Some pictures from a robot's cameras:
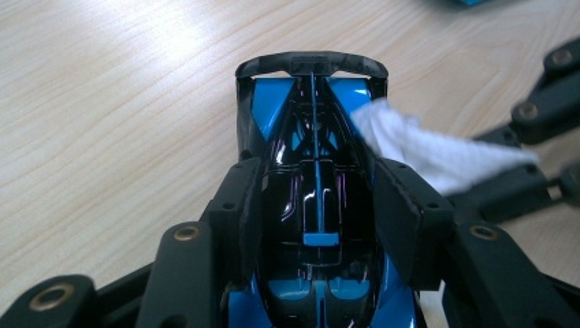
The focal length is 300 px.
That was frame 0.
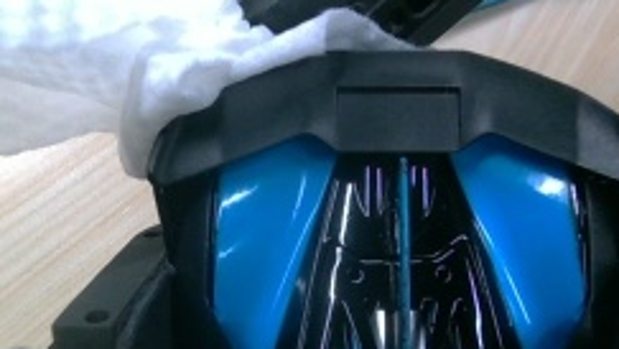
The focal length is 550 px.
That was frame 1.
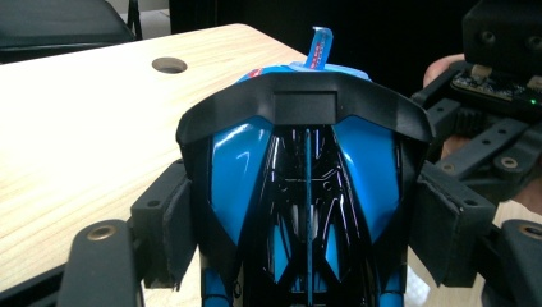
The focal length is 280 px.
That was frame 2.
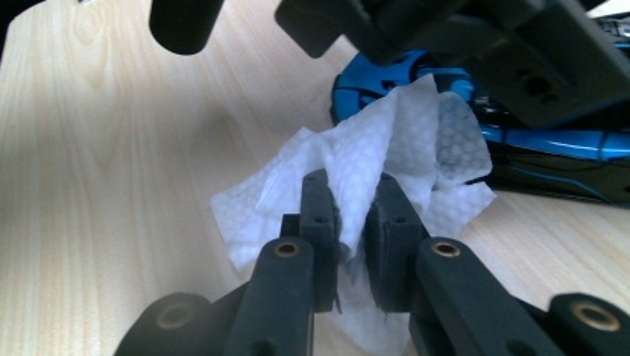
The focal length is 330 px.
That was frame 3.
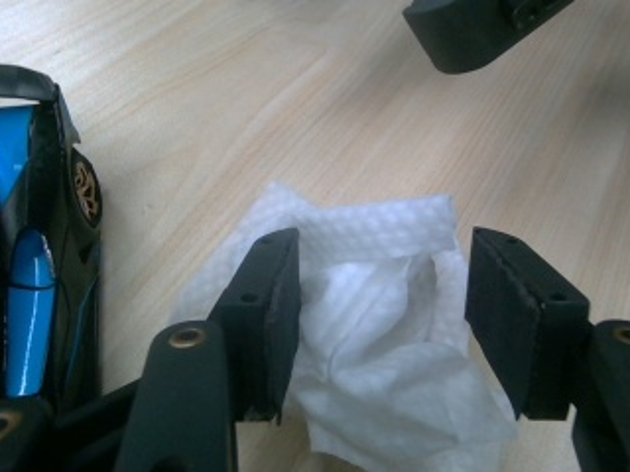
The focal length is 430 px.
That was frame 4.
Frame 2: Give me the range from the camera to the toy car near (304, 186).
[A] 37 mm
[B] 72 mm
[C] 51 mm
[B]

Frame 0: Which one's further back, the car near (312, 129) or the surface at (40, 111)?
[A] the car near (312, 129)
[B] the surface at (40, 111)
[B]

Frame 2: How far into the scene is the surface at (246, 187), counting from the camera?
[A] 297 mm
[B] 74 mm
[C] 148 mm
[B]

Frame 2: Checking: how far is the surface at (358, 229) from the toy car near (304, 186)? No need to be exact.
18 mm.

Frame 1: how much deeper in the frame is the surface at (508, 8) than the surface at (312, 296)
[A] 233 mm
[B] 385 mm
[A]

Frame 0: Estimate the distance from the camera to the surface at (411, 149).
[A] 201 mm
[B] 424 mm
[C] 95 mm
[C]

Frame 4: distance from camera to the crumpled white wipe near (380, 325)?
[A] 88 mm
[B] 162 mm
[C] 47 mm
[A]

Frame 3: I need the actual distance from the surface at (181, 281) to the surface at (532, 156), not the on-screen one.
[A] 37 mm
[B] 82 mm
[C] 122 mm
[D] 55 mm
[C]

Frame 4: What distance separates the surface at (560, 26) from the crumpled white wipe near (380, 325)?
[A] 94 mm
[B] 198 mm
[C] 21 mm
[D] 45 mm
[B]

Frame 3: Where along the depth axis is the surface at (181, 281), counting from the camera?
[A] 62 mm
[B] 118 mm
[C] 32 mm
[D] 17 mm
[B]

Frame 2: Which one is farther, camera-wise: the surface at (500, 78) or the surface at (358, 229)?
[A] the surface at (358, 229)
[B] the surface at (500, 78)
[B]

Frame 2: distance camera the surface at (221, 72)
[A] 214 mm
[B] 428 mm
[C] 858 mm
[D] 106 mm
[B]

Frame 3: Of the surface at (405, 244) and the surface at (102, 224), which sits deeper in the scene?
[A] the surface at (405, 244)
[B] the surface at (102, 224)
[B]

